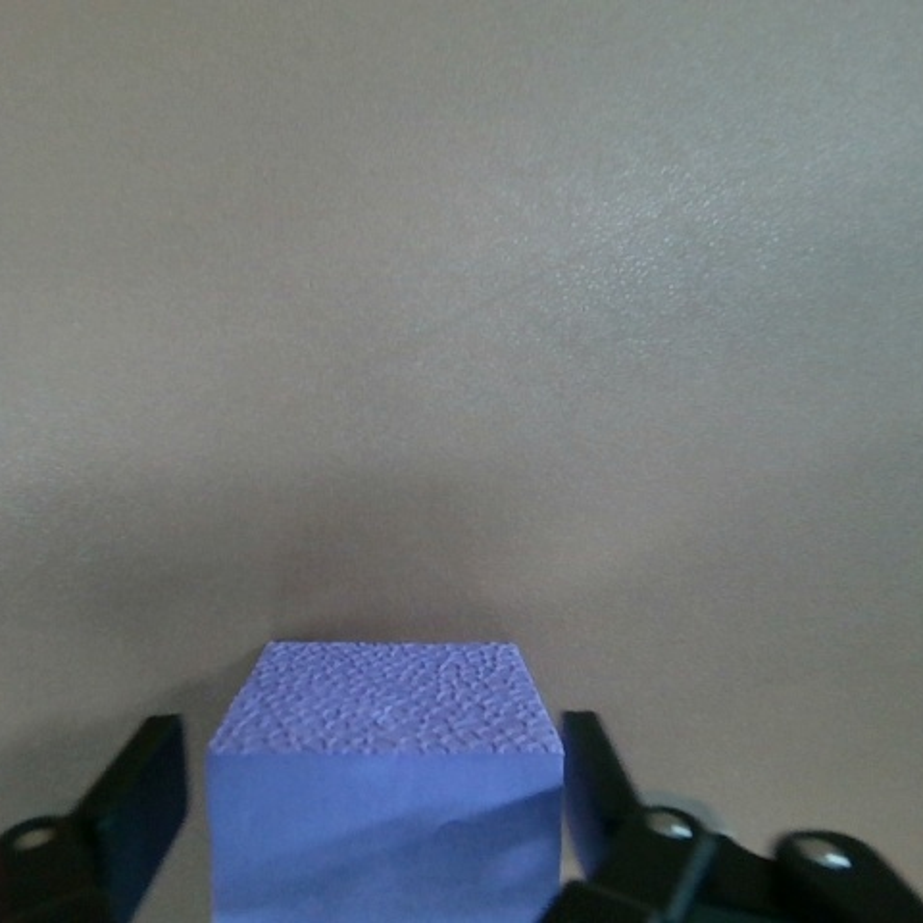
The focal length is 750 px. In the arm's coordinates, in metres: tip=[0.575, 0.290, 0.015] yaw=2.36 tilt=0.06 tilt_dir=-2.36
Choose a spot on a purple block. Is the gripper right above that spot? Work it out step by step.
Purple block: pixel (385, 777)
Going straight down, the gripper lands at: (372, 735)
Gap right in the image: about 0.005 m
Gap up in the image: about 0.009 m, ignoring height (the point only appears below the landing spot because of the viewpoint)
Image right, in the arm's axes = (cos(yaw), sin(yaw)) = (cos(2.36), sin(2.36)) = (-0.710, 0.704)
Image up, in the arm's axes = (-sin(yaw), cos(yaw)) = (-0.704, -0.710)
Move = gap right * image right + gap up * image up = 0.005 * (-0.710, 0.704) + 0.009 * (-0.704, -0.710) = (-0.010, -0.003) m
Goal = tip + move = (0.575, 0.290) + (-0.010, -0.003) = (0.565, 0.287) m
Length of the move = sqrt((-0.010)^2 + (-0.003)^2) = 0.010 m
Lined up (within 0.02 m)? 0.010 < 0.02, so yes
